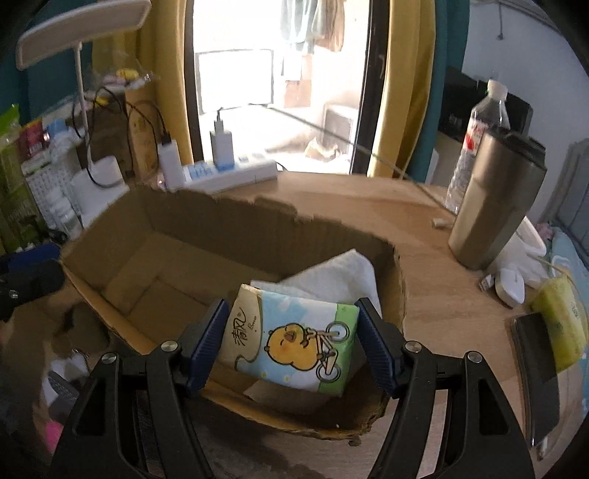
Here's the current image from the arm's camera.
Prompt: How far is the surface at (120, 206) away from the surface at (348, 232)?
Response: approximately 222 mm

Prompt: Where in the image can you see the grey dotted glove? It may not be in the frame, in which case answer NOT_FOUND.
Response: NOT_FOUND

Prompt: Guess how far the open cardboard box seen at (176, 224) is from the lens. It may not be in the frame, in which case answer NOT_FOUND.
Response: approximately 216 mm

